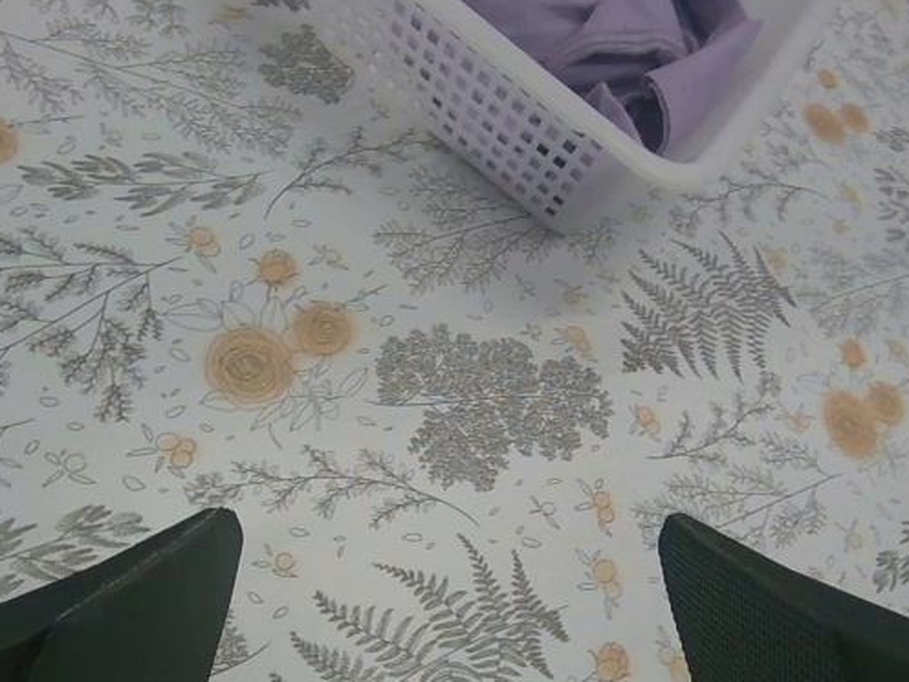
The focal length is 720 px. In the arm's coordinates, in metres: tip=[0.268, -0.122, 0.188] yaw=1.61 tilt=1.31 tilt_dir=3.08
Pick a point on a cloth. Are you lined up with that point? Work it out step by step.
Cloth: pixel (651, 57)
Where the gripper would land if lowered straight down: (306, 639)
Gap right in the picture ~ 0.148 m
Gap up in the picture ~ 0.304 m
Picture right, in the arm's axes = (cos(yaw), sin(yaw)) = (cos(1.61), sin(1.61)) = (-0.039, 0.999)
Picture up, in the arm's axes = (-sin(yaw), cos(yaw)) = (-0.999, -0.039)
Move = gap right * picture right + gap up * picture up = 0.148 * (-0.039, 0.999) + 0.304 * (-0.999, -0.039) = (-0.309, 0.136) m
Goal = tip + move = (0.268, -0.122) + (-0.309, 0.136) = (-0.041, 0.014) m
Length of the move = sqrt((-0.309)**2 + 0.136**2) = 0.338 m
Lined up (within 0.02 m)? 0.338 >= 0.02, so no
